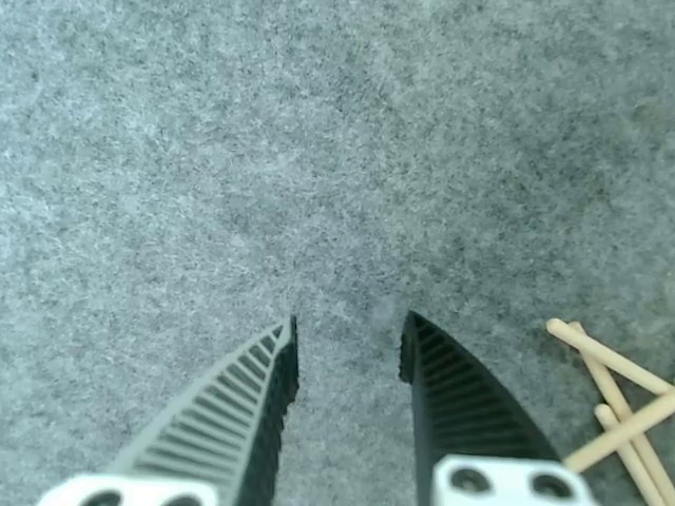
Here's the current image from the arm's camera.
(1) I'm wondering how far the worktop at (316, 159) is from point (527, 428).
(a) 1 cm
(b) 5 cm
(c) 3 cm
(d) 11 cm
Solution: (d)
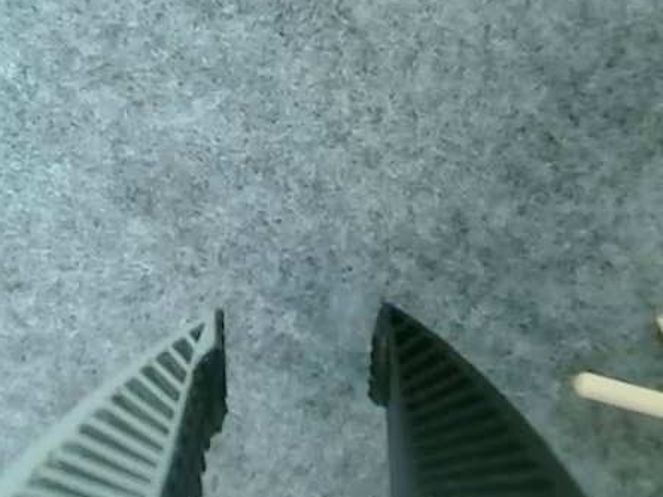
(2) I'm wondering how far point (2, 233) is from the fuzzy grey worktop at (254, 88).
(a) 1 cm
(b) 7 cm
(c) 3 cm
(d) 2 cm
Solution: (b)
